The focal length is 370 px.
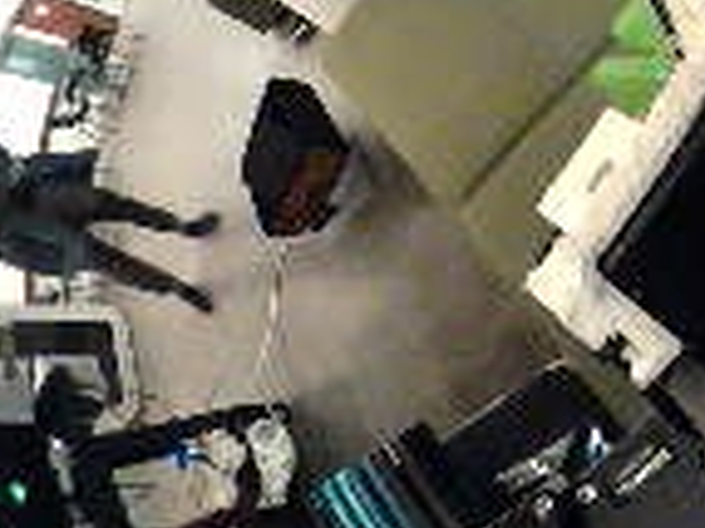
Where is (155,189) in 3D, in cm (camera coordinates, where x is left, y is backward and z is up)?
(162.0, -291.1, 58.4)

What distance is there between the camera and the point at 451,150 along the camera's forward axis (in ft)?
2.031

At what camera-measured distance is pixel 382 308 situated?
1.287 meters

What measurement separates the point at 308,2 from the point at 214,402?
2.003m

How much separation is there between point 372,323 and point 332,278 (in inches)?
10.02

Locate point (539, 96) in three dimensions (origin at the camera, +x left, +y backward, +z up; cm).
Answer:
(-28.6, -50.7, 27.0)

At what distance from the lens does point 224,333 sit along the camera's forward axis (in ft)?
6.558

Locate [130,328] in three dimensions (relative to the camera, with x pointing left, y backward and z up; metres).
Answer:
(2.042, -3.216, -0.568)

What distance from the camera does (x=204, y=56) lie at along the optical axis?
8.564ft

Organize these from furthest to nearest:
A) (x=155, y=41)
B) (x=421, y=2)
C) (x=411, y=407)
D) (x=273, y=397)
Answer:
(x=155, y=41) → (x=273, y=397) → (x=411, y=407) → (x=421, y=2)

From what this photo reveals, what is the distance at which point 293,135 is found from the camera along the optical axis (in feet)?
3.653

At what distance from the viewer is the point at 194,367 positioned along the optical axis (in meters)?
2.245

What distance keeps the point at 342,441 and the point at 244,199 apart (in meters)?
1.268

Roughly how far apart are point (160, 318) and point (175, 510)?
1.475m

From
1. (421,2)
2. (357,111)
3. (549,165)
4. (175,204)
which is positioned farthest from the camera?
(175,204)

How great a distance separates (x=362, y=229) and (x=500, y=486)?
966mm

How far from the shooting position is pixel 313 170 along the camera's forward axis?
3.568 ft

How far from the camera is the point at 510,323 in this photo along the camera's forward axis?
97.8 cm

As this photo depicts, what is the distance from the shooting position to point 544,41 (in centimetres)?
50.0

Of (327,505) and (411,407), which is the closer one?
(327,505)

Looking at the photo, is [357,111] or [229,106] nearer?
[357,111]

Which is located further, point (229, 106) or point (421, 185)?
point (229, 106)

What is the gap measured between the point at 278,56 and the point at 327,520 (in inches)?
82.70
